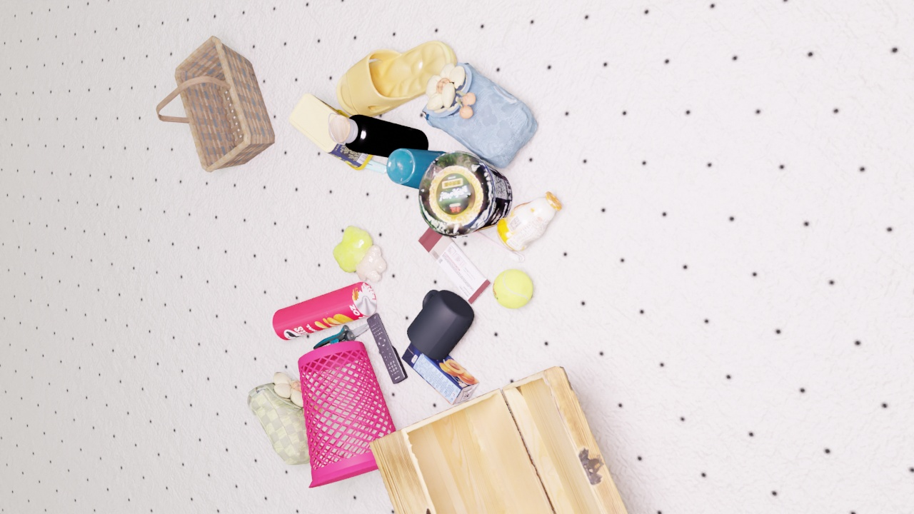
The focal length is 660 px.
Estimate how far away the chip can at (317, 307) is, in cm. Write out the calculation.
Opposite edges: (273, 330), (376, 295)
Real size across the view ≈ 21.0 cm
Size in pixels = √((376 - 273)² + (330 - 295)²) = 109 px
Depth = focal length × real size / size in pixels = 660 × 21.0 / 109 = 127.2 cm
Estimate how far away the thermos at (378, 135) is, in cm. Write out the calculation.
Opposite edges: (328, 127), (428, 147)
Real size across the view ≈ 17.0 cm
Size in pixels = √((428 - 328)² + (147 - 127)²) = 102 px
Depth = focal length × real size / size in pixels = 660 × 17.0 / 102 = 110.0 cm
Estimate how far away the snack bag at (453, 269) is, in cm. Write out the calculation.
Opposite edges: (425, 231), (480, 295)
Real size across the view ≈ 14.8 cm
Size in pixels = √((480 - 425)² + (295 - 231)²) = 84 px
Depth = focal length × real size / size in pixels = 660 × 14.8 / 84 = 116.3 cm
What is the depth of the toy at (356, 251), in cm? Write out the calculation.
Opposite edges: (337, 244), (385, 270)
Real size across the view ≈ 10.4 cm
Size in pixels = √((385 - 337)² + (270 - 244)²) = 55 px
Depth = focal length × real size / size in pixels = 660 × 10.4 / 55 = 124.8 cm
